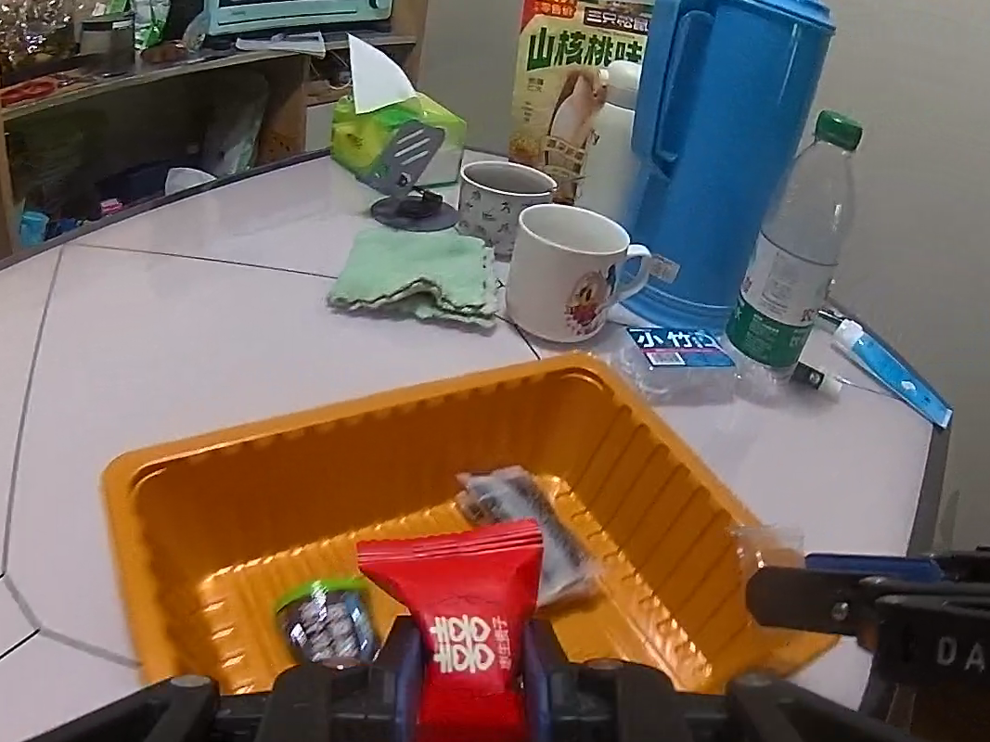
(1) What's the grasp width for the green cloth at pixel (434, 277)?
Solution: ~4.7 in.
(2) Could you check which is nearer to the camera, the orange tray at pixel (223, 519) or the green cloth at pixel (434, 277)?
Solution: The orange tray.
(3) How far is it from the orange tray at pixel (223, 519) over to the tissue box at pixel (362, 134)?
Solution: ~21.0 in.
